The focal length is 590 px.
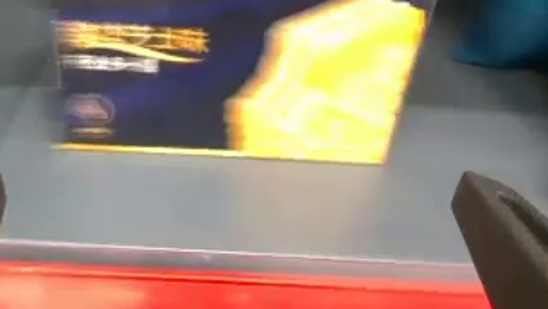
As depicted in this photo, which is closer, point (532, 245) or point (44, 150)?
point (532, 245)

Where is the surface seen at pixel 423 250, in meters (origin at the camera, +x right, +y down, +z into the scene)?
(0.066, 0.044, 0.274)

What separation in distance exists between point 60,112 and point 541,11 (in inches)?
12.35

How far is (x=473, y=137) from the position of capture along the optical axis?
36.8cm

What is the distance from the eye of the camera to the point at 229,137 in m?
0.318

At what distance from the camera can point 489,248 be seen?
117 millimetres

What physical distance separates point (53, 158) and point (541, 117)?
0.979 ft

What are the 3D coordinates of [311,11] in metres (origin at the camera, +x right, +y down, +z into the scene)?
(0.016, -0.067, 0.291)

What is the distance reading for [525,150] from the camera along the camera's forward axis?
0.361m

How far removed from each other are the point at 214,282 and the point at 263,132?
3.92 inches

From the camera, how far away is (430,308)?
0.858ft

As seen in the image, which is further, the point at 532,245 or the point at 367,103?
the point at 367,103

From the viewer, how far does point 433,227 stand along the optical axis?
11.48 inches

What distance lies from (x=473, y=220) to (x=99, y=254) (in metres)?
0.170

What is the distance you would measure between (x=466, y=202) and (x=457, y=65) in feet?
1.125

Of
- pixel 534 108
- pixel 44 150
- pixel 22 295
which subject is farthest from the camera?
pixel 534 108

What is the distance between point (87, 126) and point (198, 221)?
0.283 ft

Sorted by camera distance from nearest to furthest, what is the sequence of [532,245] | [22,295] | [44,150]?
[532,245] < [22,295] < [44,150]

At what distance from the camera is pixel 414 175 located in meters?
0.328

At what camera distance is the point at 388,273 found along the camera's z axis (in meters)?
0.264

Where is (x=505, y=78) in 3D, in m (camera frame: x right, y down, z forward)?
(0.158, -0.052, 0.440)

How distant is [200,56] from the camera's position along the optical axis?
294mm

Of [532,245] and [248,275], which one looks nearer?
[532,245]
